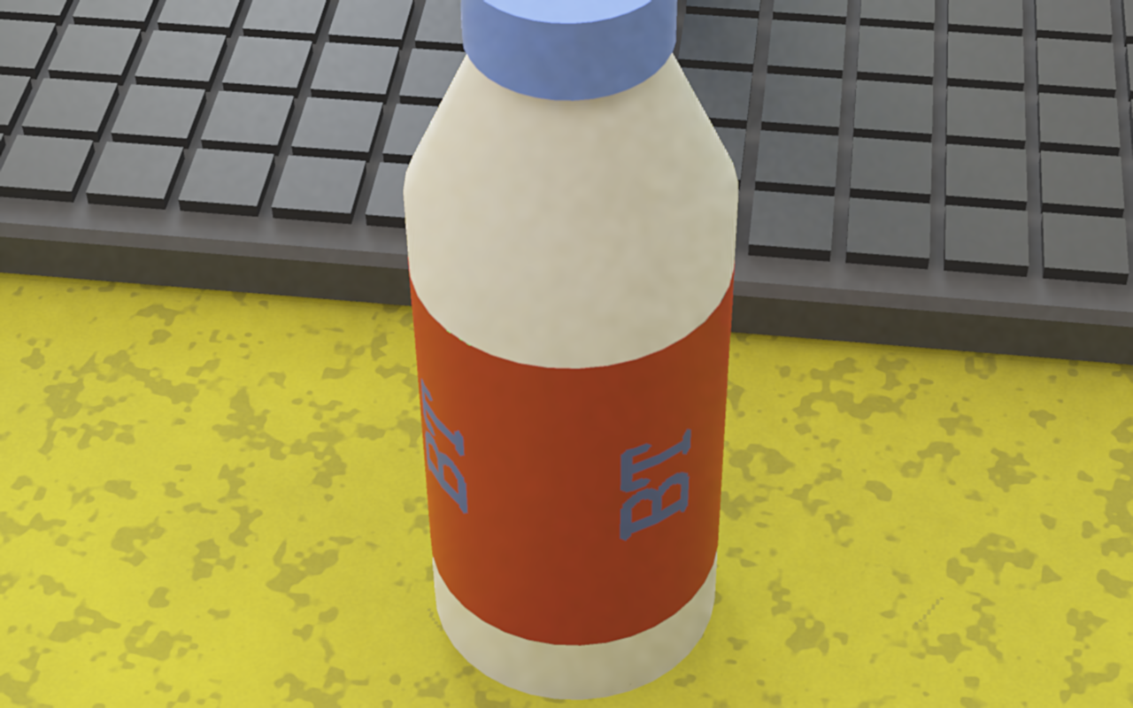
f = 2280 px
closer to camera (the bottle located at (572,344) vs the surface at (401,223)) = bottle located at (572,344)
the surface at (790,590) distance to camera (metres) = 0.404
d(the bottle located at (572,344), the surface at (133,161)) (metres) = 0.166
